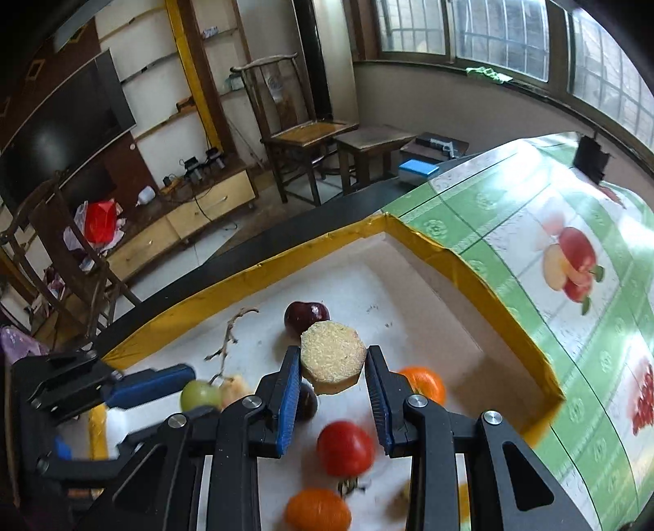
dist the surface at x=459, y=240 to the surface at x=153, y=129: 193.5cm
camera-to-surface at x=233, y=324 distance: 18.7cm
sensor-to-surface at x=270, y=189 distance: 174.8cm
